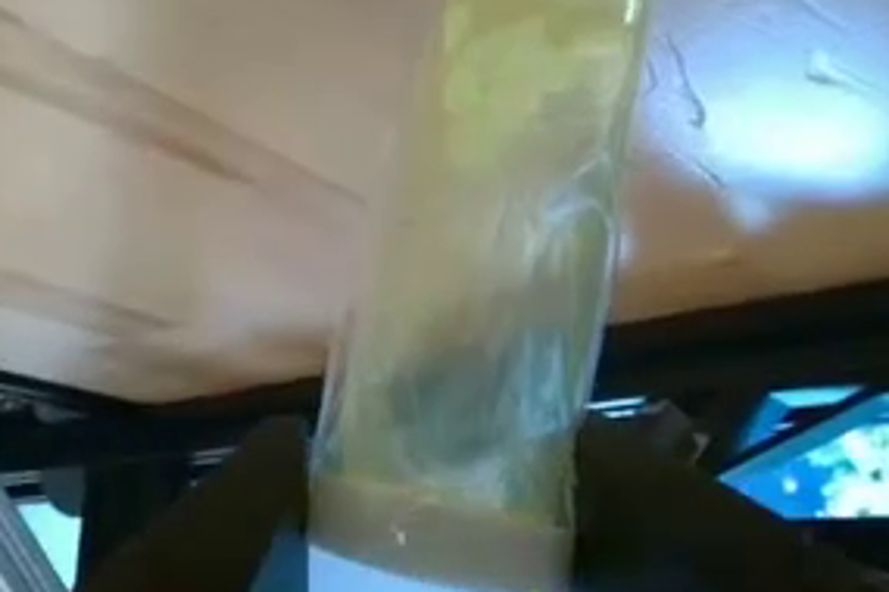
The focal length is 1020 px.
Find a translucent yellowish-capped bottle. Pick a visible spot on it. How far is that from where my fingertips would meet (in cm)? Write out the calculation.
Where the fingertips would meet: at (439, 465), depth ≈ 10.9 cm
Translucent yellowish-capped bottle: at (466, 344), depth ≈ 10.7 cm
Forward = object depth − fingertip depth = 10.7 − 10.9 = -0.2 cm
Right of the fingertips ≈ 0.3 cm
Down from the fingertips ≈ -1.3 cm
Straight-line distance = √(forward² + right² + down²) = √((-0.2)² + 0.3² + (-1.3)²) = 1.3 cm
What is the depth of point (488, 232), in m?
0.11
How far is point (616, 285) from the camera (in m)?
0.23
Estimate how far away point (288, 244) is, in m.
0.22
